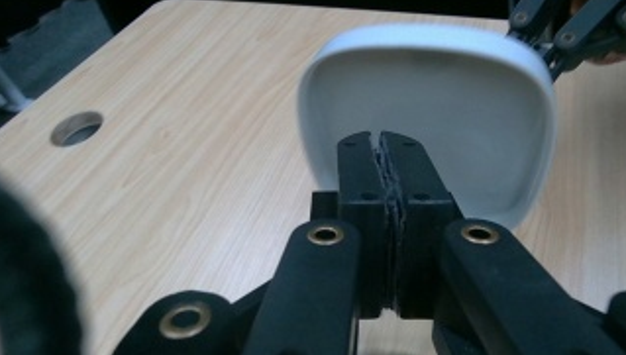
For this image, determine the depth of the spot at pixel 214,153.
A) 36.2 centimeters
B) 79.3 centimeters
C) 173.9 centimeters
A
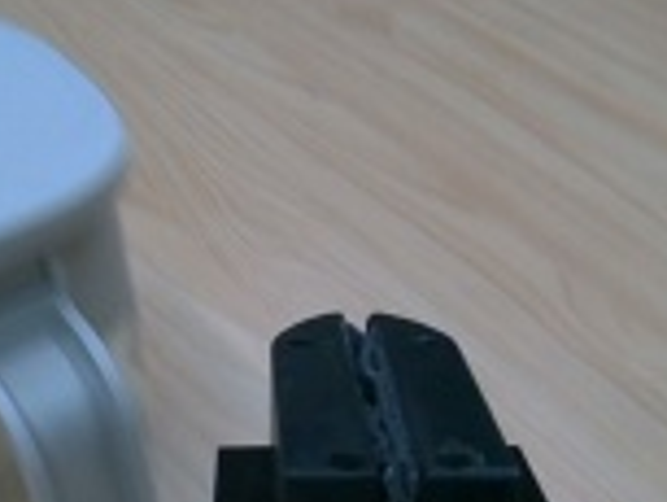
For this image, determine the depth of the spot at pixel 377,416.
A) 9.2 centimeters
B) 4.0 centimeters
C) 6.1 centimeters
A
